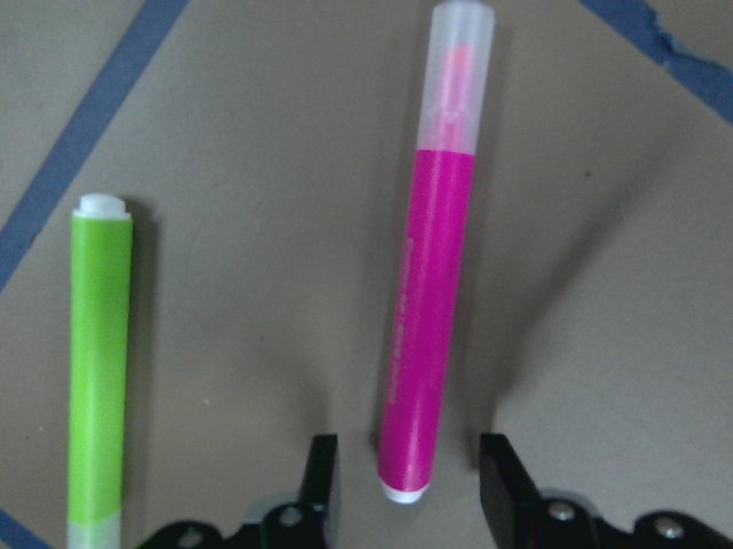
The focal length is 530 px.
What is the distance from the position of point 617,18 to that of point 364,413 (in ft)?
0.415

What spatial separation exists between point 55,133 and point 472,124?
11.9cm

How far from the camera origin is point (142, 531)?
0.171 metres

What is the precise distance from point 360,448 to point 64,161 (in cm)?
12.1

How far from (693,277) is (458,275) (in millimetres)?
64

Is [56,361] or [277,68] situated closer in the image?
[277,68]

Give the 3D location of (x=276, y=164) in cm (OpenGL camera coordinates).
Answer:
(-2.6, 3.1, -14.9)

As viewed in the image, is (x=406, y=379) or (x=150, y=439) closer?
(x=406, y=379)

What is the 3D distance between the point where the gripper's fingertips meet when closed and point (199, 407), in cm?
6.6

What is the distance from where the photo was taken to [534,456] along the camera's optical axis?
155 mm

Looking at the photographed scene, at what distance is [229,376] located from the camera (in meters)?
0.160

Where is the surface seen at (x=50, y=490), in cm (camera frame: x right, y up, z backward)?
(-10.4, -7.0, -17.3)

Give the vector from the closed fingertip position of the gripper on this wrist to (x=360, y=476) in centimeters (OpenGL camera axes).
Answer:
(-1.4, -0.4, -0.1)

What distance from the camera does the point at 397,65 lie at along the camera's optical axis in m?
0.142

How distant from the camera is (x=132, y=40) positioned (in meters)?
0.148

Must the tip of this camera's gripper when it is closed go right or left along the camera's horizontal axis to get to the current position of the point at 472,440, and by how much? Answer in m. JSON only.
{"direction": "right", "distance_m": 0.019}

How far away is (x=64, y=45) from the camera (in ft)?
0.491

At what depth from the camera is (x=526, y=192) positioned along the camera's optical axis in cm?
14.4

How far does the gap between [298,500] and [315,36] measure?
0.117 m

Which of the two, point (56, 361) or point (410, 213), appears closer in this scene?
point (410, 213)

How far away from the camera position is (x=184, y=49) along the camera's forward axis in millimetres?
147

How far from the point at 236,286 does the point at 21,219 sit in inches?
2.70

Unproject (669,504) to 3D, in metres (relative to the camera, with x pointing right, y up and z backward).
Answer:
(0.087, -0.067, -0.153)

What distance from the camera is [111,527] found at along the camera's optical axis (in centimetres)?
16.2
